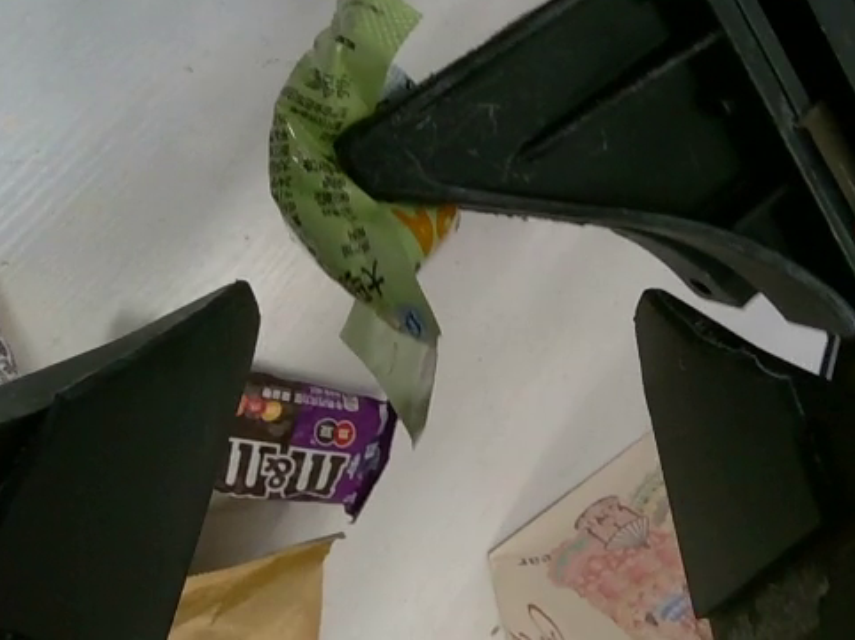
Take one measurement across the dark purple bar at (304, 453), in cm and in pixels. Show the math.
True size ≈ 5.0 cm
Endpoints: (295, 501), (319, 386)
Apparent size = √((319 − 295)² + (501 − 386)²) = 117 px
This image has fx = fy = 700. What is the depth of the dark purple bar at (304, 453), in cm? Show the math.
Depth = focal length × true size ÷ apparent size = 700 × 5.0 ÷ 117 = 29.9 cm
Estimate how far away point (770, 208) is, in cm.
14.7
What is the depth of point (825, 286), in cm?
15.0
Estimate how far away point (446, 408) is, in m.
0.373
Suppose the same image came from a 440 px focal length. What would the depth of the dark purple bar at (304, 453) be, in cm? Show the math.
Depth = focal length × true size ÷ apparent size = 440 × 5.0 ÷ 117 = 18.8 cm
